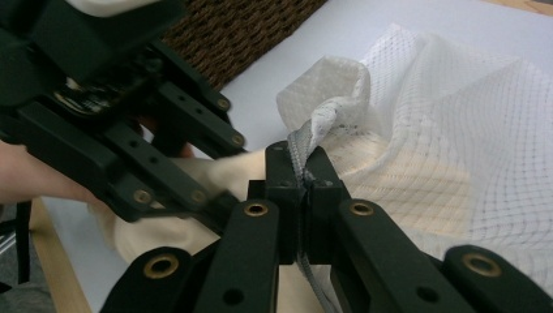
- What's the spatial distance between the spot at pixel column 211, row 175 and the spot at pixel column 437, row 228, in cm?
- I'd say 16.8 centimeters.
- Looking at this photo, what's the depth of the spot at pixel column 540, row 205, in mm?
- Somewhere near 201 millimeters.
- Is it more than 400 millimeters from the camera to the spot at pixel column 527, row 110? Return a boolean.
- False
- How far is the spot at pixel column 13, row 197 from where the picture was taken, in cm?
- About 15.5 centimeters.
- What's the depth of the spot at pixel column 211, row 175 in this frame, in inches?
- 5.6 inches or so.
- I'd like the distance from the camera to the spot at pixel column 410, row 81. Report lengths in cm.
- About 26.1 centimeters.
